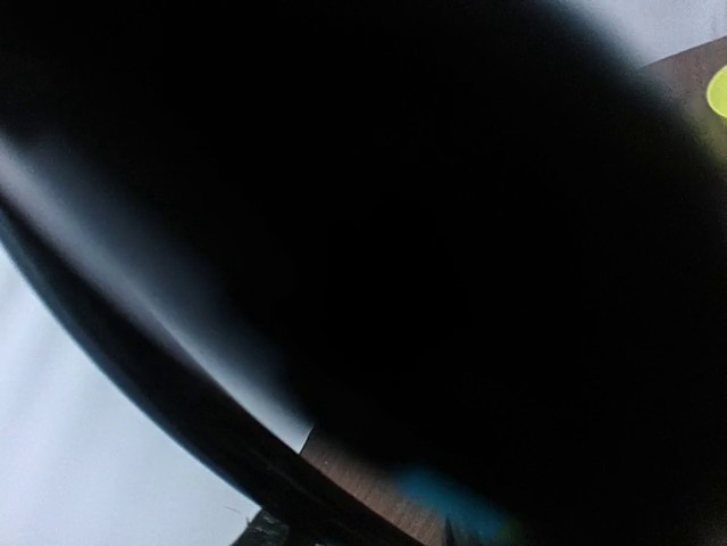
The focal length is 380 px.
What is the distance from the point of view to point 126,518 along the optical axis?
1.389 ft

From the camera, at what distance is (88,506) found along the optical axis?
39.8 centimetres

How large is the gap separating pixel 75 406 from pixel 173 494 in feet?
0.638

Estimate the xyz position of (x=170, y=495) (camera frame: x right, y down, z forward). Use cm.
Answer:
(-30.5, 31.7, 46.1)

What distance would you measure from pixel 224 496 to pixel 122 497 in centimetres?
16.3

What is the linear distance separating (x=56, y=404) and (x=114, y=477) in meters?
0.136

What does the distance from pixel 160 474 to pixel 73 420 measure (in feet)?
0.504

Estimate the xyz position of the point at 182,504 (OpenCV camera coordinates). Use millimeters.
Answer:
(-291, 334, 466)

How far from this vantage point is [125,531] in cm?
41.8

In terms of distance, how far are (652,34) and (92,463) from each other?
1.021 metres

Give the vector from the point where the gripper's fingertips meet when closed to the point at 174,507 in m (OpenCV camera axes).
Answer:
(-0.304, 0.287, 0.367)

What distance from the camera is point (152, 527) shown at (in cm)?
43.9

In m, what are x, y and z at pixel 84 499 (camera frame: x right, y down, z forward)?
(-0.434, 0.323, 0.398)

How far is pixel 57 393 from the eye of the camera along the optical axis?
0.403 metres

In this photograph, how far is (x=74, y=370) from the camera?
42.1 centimetres

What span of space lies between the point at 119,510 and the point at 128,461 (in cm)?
8.8

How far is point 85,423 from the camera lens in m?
0.418

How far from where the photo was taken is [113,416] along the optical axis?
43.9 cm

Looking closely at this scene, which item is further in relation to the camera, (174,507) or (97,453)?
(174,507)

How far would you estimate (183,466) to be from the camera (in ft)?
1.563

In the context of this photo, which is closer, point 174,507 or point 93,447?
point 93,447

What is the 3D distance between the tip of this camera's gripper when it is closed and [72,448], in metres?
0.570
